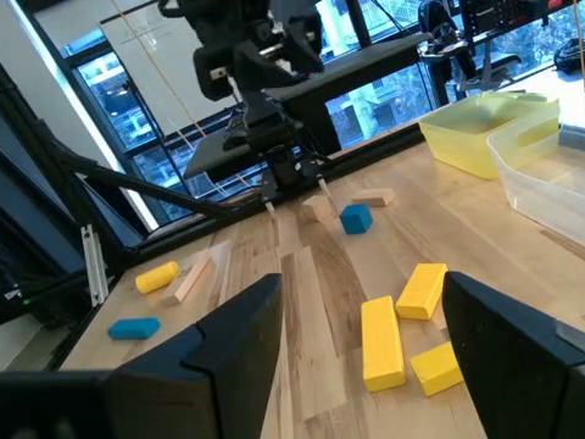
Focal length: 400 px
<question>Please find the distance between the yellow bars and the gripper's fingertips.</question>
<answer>22.4 cm</answer>
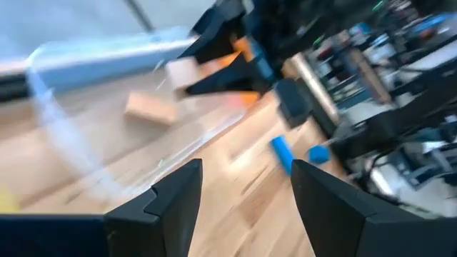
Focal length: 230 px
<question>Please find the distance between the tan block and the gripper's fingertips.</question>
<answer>21.4 cm</answer>
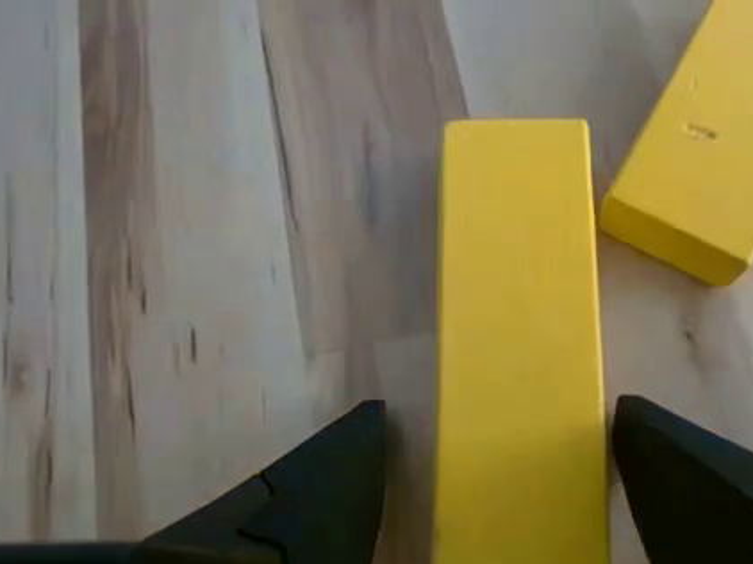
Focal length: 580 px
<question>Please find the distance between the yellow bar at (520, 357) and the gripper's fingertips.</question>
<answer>1.6 cm</answer>
